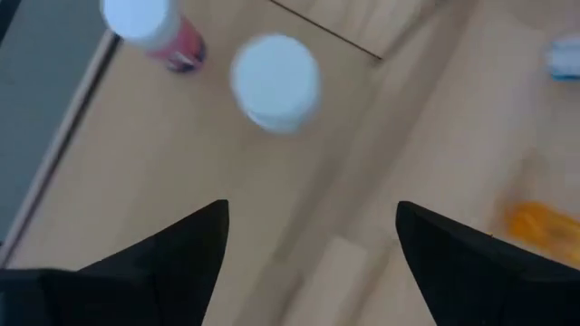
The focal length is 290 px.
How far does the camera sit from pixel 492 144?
0.941 ft

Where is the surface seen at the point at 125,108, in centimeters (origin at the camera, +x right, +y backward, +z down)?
(-13.8, -24.2, -4.8)

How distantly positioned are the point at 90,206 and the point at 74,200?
14 mm

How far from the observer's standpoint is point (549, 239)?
256 mm

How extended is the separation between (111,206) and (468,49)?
0.359 meters

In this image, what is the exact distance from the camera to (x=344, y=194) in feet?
0.952

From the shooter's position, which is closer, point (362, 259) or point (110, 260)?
point (110, 260)

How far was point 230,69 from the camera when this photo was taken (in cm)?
24.0

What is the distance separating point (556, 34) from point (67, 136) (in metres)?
0.464

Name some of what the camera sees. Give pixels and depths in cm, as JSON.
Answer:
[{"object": "white-capped bottle", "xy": [275, 81], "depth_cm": 14.8}]

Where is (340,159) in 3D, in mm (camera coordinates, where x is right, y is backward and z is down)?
(47, -289, -6)

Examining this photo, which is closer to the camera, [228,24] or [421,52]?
[228,24]

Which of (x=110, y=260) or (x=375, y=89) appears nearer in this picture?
(x=110, y=260)

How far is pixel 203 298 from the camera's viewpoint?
82 mm

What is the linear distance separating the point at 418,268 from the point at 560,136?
0.989ft

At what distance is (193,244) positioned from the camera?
0.074m

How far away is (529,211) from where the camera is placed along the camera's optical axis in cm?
26.9

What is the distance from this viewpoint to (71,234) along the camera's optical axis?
0.808 feet
